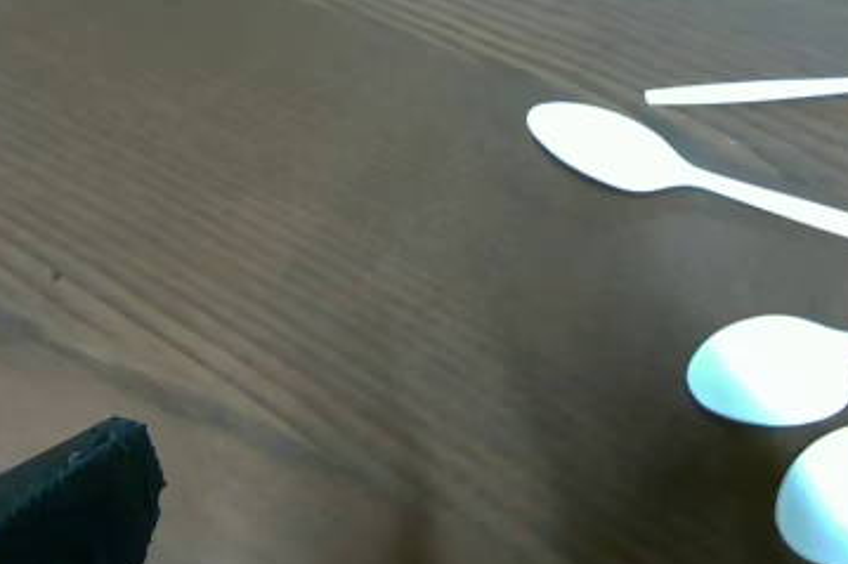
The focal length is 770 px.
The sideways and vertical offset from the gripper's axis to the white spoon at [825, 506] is 8.9 centimeters right and 10.0 centimeters down.
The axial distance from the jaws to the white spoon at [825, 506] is 8.2 centimeters.
